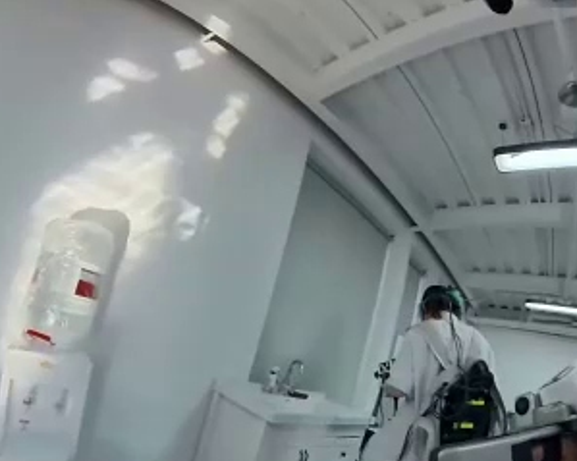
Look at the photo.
Find the distance between the spot at pixel (126,284) and the camera. (Unit: cm) Just the number. -> 117.8
Find the distance between the spot at pixel (359,164) and the camera. (Unit: cm) Just the number. -> 259.5
Find the distance between the spot at pixel (330,76) and the camera. (Unit: cm) Just the number. -> 191.7
Find the distance between the spot at pixel (184,442) and the camera. (Unit: cm) Just the number. -> 118.7
Find the distance between the spot at pixel (236,413) and the camera. (Unit: cm) Just the number. -> 119.4
